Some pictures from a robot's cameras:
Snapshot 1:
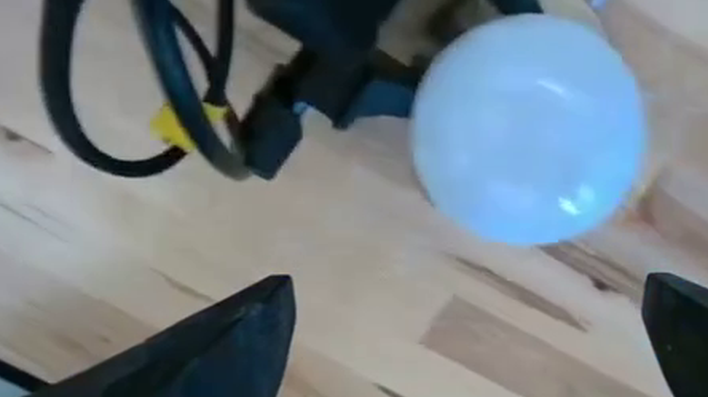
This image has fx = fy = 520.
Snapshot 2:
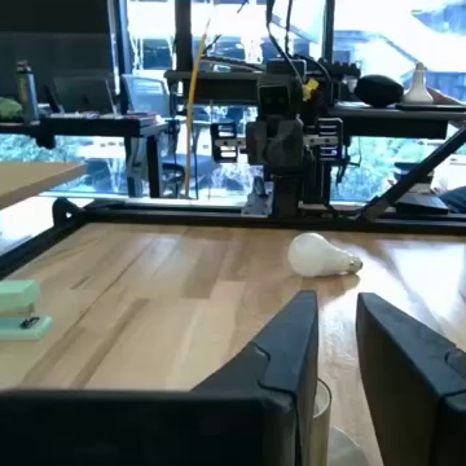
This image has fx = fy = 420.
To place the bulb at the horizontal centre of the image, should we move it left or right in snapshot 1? left
